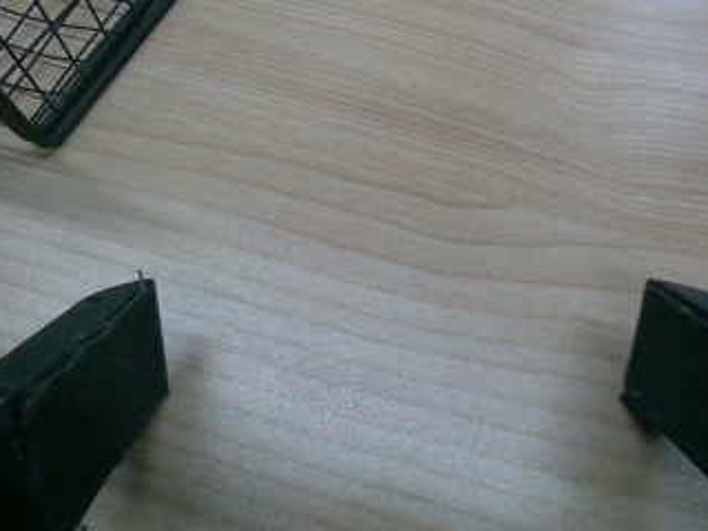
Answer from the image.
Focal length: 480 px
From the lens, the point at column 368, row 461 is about 4 in away.
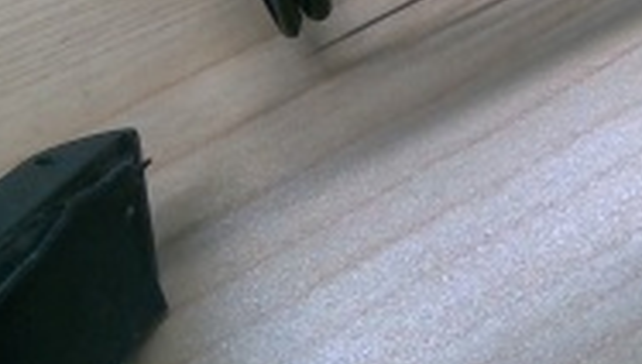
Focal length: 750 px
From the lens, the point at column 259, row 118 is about 4 in away.
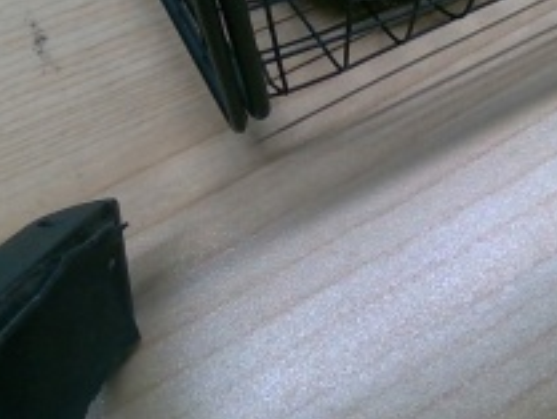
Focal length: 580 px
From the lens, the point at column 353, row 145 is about 4 in away.
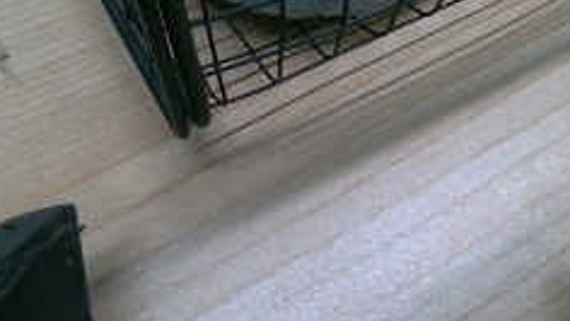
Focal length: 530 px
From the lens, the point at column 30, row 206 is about 4 in away.
